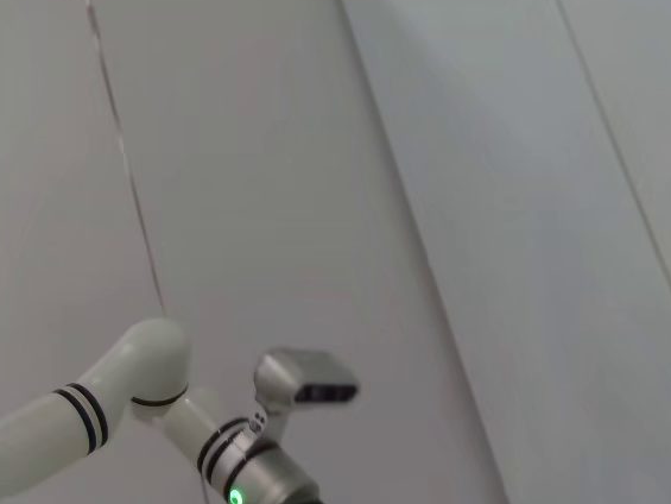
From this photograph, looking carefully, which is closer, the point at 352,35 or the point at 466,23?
the point at 466,23

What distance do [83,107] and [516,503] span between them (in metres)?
0.714

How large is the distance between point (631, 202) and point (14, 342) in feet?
2.110

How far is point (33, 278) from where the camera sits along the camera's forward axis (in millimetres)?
813

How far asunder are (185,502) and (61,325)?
0.784 ft

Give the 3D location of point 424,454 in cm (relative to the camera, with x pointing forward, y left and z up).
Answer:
(93.2, -11.6, -26.3)

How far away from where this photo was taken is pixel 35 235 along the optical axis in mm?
822

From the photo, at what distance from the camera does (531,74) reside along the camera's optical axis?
71.5 centimetres

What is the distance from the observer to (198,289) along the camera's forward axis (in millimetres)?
875

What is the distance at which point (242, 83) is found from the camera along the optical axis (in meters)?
0.942

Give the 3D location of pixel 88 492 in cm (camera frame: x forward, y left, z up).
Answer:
(77.6, 26.0, -25.4)

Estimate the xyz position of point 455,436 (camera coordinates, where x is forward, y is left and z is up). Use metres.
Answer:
(0.948, -0.158, -0.244)

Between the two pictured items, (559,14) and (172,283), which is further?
(172,283)

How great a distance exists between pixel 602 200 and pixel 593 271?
0.073 metres

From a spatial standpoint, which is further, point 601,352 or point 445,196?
point 445,196

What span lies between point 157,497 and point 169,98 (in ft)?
1.544

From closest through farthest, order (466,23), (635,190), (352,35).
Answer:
(635,190)
(466,23)
(352,35)

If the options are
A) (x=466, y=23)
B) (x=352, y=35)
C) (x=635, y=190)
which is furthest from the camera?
(x=352, y=35)

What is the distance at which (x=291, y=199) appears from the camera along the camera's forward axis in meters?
0.936

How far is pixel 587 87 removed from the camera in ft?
2.141

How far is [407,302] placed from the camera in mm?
967

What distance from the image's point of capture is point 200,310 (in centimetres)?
87.0

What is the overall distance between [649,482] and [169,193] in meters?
0.613
